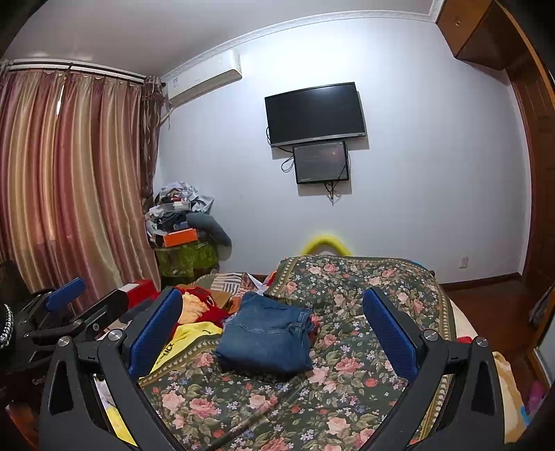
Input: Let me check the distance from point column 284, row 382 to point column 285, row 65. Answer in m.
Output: 1.99 m.
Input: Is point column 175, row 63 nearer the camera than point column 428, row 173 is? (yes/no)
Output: No.
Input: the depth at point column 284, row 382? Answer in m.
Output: 0.42 m.
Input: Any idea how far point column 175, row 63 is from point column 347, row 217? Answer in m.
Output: 2.29 m.
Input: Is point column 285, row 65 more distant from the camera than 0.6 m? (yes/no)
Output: Yes.
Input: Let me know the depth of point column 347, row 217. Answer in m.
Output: 1.54 m.
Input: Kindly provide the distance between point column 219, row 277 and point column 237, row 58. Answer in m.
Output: 1.84 m.
